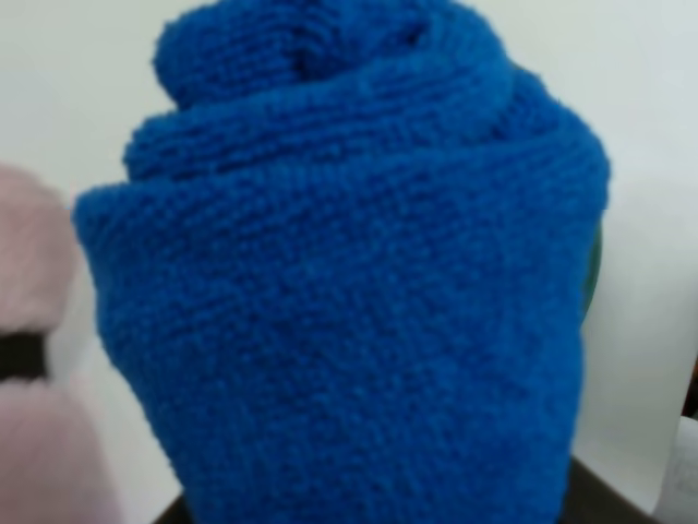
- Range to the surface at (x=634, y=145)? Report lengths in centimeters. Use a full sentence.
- The z-distance from the camera to the surface at (x=634, y=145) is 40.1 cm.
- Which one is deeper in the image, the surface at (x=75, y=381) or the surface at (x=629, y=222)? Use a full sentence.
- Ranking the surface at (x=629, y=222) and the surface at (x=75, y=381) by depth, the farther comes out as the surface at (x=629, y=222).
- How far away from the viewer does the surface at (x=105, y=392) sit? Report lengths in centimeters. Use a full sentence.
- The photo places the surface at (x=105, y=392) at a depth of 33.1 cm.
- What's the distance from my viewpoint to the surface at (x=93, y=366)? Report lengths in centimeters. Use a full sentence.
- From the viewpoint of this photo, the surface at (x=93, y=366) is 33.3 cm away.
